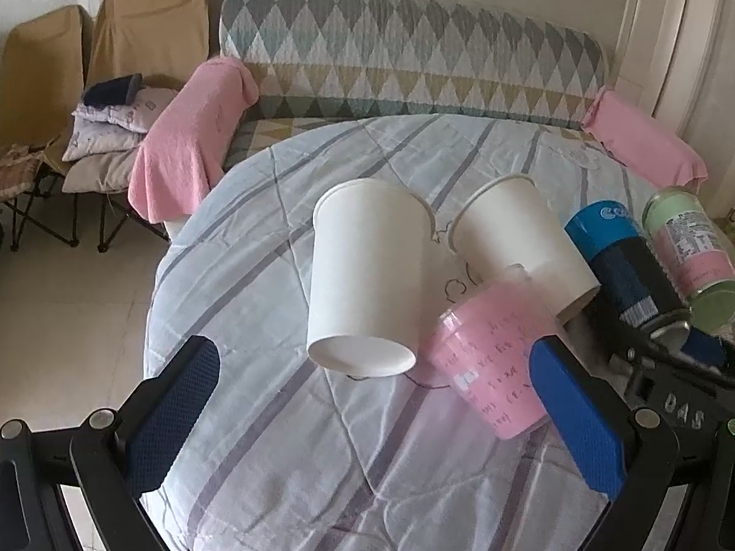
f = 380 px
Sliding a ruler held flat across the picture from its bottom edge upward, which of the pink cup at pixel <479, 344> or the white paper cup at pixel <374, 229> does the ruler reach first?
the pink cup
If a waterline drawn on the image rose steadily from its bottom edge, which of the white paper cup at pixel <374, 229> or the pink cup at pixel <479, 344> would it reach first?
the pink cup
